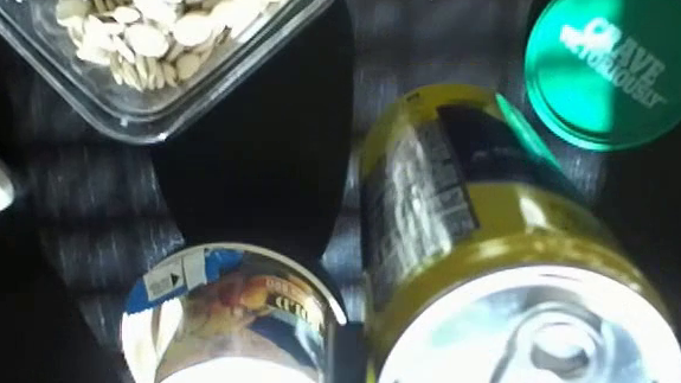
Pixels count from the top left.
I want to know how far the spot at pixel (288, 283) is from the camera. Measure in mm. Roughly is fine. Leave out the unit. 409
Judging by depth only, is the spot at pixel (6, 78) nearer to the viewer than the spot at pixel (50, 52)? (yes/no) No.
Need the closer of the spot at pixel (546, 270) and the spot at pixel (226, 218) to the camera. spot at pixel (546, 270)
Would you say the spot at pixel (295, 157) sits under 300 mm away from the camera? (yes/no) No.
